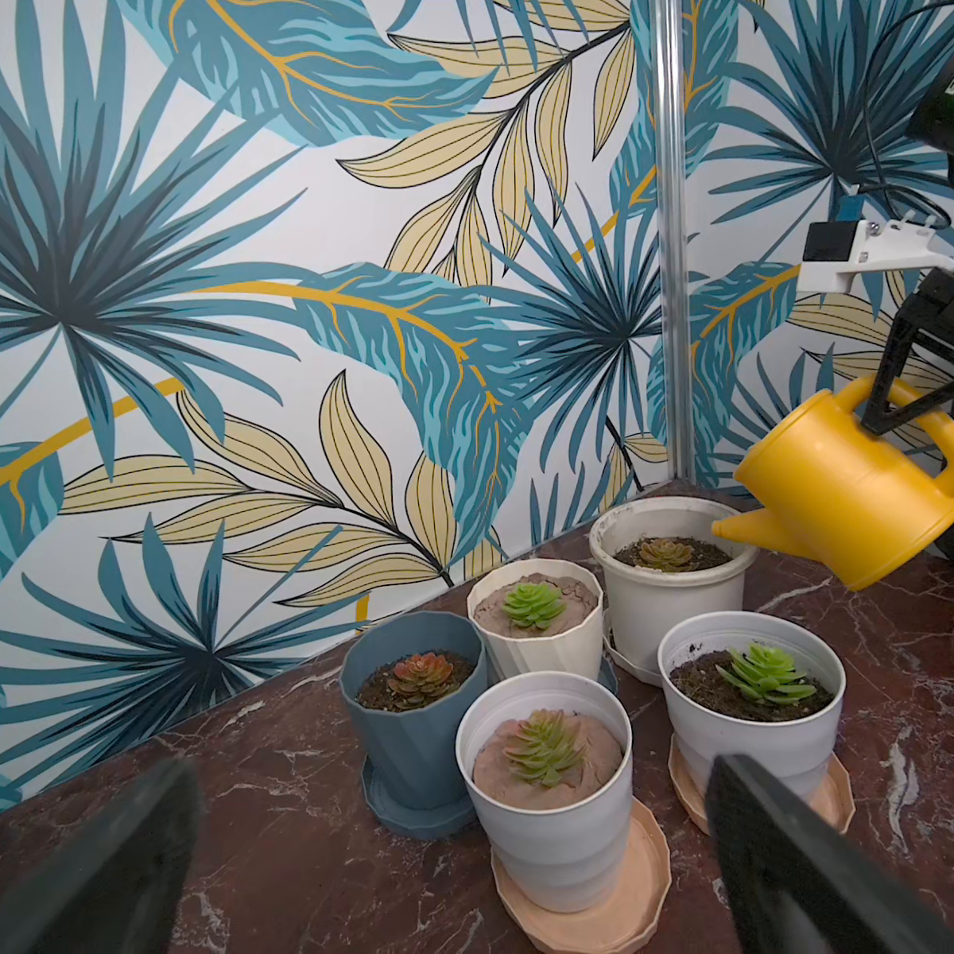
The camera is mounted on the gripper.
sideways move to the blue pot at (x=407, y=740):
left by 1.4 in
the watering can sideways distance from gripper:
right by 11.5 in
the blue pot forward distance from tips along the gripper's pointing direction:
9.4 in
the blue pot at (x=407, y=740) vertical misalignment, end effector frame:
down by 11.6 in
